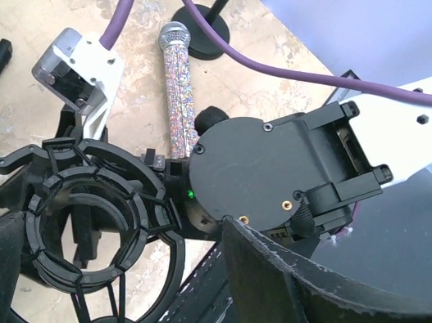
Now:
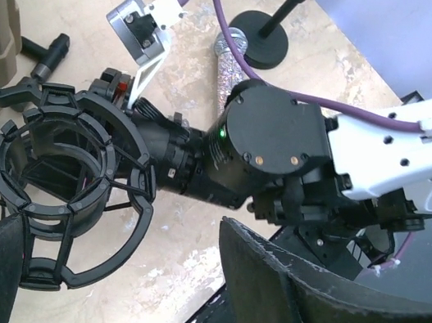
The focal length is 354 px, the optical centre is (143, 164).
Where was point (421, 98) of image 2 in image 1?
[356, 76]
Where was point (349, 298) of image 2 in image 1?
on the gripper
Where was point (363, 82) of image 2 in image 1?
[303, 66]
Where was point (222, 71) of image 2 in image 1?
[168, 64]
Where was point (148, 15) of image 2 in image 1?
moved
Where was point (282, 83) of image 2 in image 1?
[228, 72]
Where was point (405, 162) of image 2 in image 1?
moved
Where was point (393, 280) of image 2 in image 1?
[348, 247]
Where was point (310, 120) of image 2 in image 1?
moved
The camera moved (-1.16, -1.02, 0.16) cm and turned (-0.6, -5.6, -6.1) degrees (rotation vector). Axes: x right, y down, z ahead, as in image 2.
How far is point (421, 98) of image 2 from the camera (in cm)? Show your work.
Same point in image 1: (356, 76)
Lens distortion: too large to triangulate
Depth ≈ 65.8 cm
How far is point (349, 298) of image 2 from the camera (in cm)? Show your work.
Same point in image 1: it moves with the camera, so can't triangulate
Depth ≈ 6.8 cm
